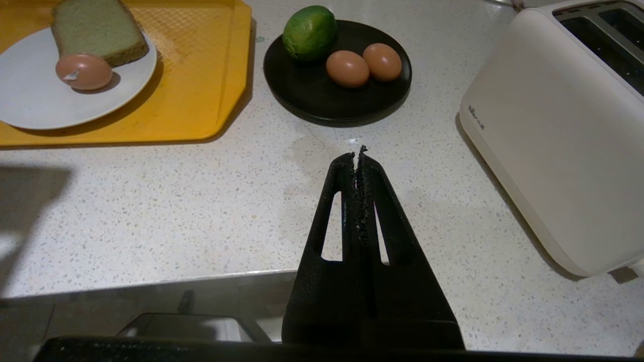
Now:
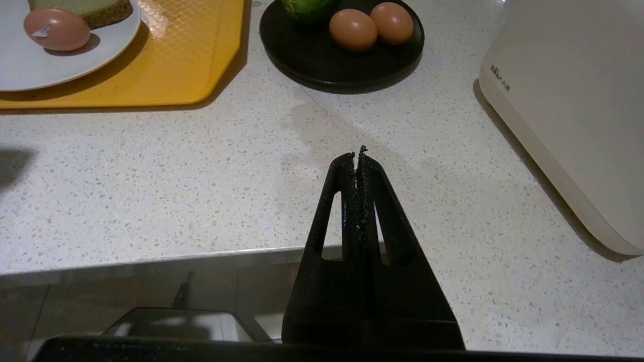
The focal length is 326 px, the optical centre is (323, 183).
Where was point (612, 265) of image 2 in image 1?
[569, 283]
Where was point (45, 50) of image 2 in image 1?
[73, 89]
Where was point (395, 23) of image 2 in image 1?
[385, 62]
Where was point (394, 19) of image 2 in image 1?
[384, 59]
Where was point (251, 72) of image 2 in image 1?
[256, 106]
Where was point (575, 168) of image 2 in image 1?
[537, 201]
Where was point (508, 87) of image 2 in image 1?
[482, 126]
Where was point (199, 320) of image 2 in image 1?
[205, 323]
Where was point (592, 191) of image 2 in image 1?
[550, 221]
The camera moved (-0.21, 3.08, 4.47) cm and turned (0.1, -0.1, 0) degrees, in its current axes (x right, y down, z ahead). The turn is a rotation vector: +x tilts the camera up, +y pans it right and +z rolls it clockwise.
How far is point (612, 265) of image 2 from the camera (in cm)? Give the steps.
Match in image 1: (569, 283)
Lens distortion: small
Without the rotation = (569, 283) rotated by (-0.1, 0.1, 0) degrees = (570, 284)
Disparity in x = 570 - 612 = -42 px
Pixels from centre = 570 - 323 = 247 px
Depth = (focal length * move right - pixels from centre * move ahead) / disparity = (326 * (-0.21) - 247 * 4.47) / (-42) = (-68.46 - 1104.09) / (-42) = -1172.55 / (-42) = 27.9 cm
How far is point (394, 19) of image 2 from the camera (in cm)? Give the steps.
Match in image 1: (384, 59)
Lens distortion: small
Without the rotation = (384, 59) rotated by (-0.1, 0.1, 0) degrees = (385, 60)
Disparity in y = 60 - 19 = 41 px
Pixels from centre = 60 - 183 = -123 px
Depth = (focal length * move down - pixels from centre * move ahead) / disparity = (326 * 3.08 - (-123) * 4.47) / 41 = (1004.08 - (-549.81)) / 41 = 1553.89 / 41 = 37.9 cm
